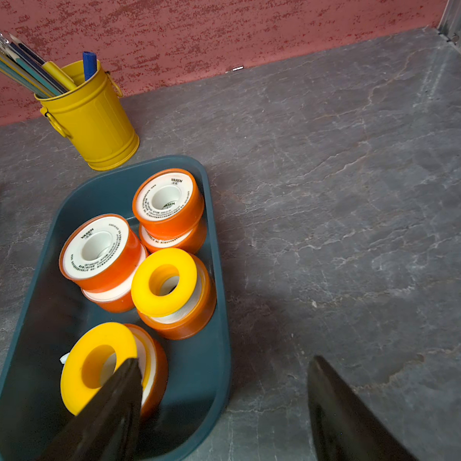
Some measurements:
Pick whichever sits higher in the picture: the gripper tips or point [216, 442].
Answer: the gripper tips
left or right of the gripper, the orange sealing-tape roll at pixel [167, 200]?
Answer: left
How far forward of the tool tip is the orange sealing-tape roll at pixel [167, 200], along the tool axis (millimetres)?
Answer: 201 mm
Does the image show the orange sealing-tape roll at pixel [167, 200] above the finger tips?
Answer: yes
